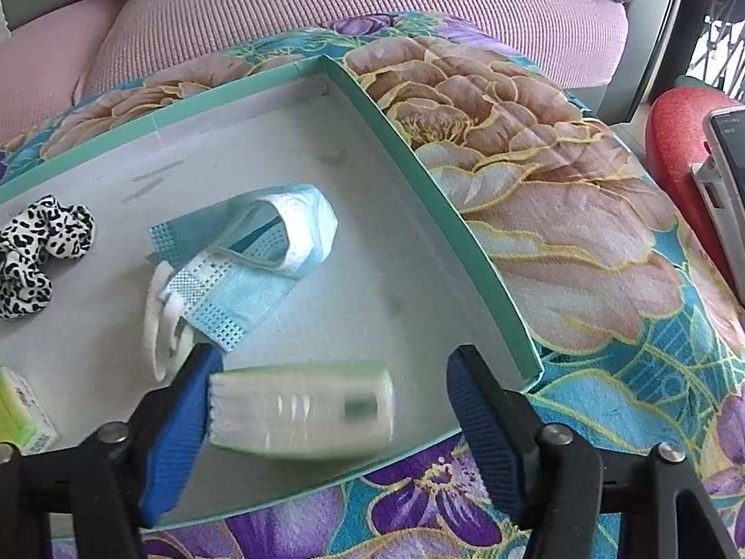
In reality, the blue face mask at 242,251 is 7.0 cm wide.
Depth-wise, of the blue face mask at 242,251 and the red stool at 677,144, the nearer is the blue face mask.
The distance from the red stool at 677,144 to the blue face mask at 242,251 is 31.6 cm.
